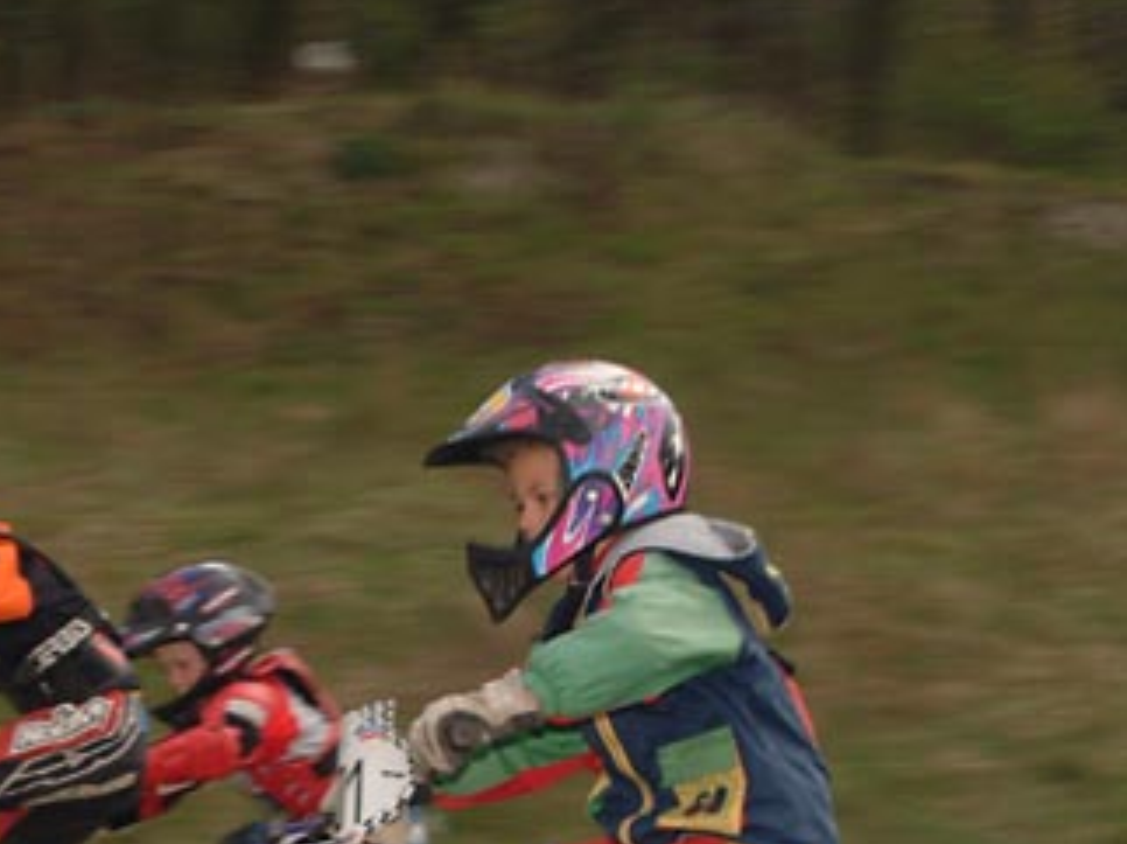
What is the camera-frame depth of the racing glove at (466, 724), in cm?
453.0
